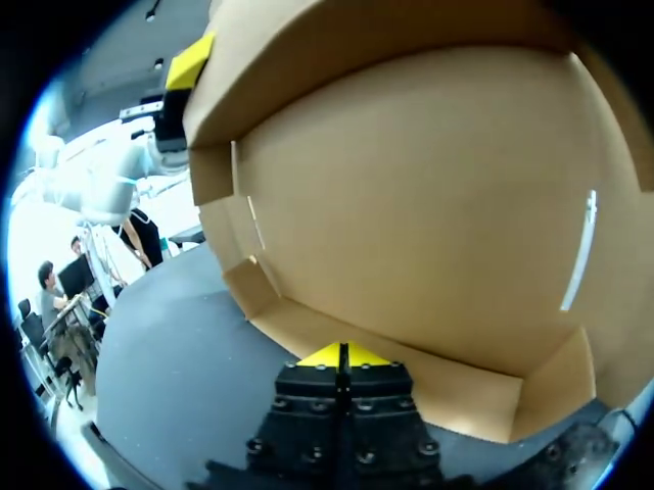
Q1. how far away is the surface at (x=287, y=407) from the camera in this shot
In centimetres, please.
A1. Around 6.1 centimetres

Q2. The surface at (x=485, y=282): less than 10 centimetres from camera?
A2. Yep

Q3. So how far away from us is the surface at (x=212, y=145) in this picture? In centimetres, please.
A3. Around 12.6 centimetres

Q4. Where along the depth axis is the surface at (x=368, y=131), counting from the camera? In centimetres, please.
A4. Around 7.7 centimetres

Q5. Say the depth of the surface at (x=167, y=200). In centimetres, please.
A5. Around 165.1 centimetres

